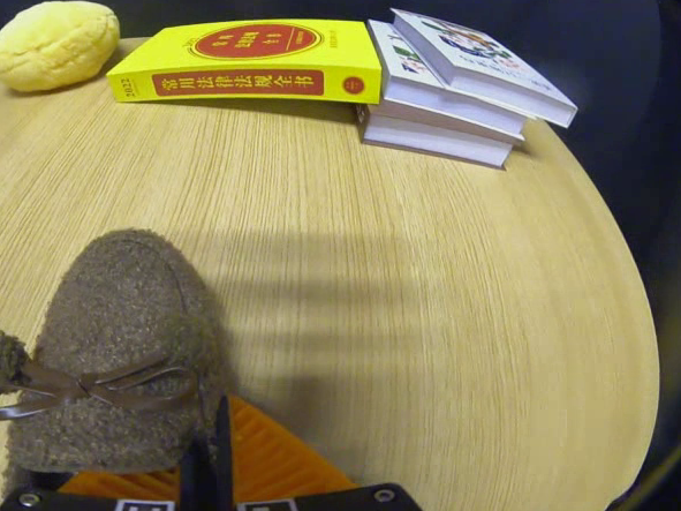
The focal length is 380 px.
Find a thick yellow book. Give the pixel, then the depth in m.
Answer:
[254, 61], 0.290 m

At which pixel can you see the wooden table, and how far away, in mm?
(440, 303), 249 mm

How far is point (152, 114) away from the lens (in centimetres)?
30.7

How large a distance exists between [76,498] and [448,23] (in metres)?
0.637

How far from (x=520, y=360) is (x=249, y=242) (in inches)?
8.37

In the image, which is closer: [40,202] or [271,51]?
[40,202]

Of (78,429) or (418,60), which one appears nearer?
(78,429)

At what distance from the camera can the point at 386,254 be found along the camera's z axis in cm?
26.3

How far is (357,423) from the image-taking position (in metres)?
0.186

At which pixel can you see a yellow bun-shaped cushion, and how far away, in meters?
(54,45), 0.258 meters

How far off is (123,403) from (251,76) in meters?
0.311

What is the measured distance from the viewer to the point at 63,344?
11.2 centimetres

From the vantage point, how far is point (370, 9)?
0.471m

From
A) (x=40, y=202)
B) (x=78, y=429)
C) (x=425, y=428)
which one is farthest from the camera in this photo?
(x=40, y=202)

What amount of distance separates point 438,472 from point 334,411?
0.079 metres

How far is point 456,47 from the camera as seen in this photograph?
340mm

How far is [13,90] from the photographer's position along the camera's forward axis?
306mm

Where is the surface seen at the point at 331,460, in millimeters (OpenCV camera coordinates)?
(5, 120, 170)

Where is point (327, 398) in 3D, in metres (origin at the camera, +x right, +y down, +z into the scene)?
(-0.002, 0.087, 0.191)

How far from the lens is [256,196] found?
0.881ft

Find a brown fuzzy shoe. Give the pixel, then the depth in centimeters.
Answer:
(118,338), 11.9 centimeters
